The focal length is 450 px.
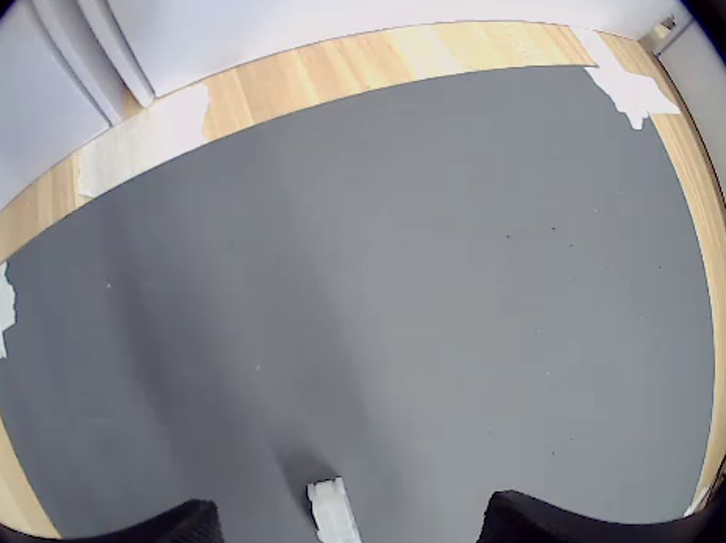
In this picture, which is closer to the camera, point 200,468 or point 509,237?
point 200,468

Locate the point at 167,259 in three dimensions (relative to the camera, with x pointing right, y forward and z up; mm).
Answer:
(-65, 137, 4)

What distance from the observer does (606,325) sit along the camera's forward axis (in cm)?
15.3

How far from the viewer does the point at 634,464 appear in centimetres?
14.5

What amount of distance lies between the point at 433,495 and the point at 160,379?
102 millimetres

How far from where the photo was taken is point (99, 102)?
12.0 centimetres

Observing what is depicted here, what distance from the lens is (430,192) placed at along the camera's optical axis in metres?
0.15

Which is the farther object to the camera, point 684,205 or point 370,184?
point 684,205

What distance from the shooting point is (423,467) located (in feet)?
0.44

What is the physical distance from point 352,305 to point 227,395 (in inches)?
1.98

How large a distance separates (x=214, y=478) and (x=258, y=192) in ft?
0.33

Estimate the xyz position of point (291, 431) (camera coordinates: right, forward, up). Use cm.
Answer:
(-2.3, 13.2, -5.1)

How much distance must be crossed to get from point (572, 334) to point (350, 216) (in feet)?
0.31

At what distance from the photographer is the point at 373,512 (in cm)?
13.0

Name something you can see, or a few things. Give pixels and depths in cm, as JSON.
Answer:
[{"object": "white terminal", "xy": [336, 520], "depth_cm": 10.8}]

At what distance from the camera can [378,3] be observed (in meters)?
0.14

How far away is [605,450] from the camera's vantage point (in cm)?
14.4

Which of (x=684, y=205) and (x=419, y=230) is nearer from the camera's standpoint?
(x=419, y=230)
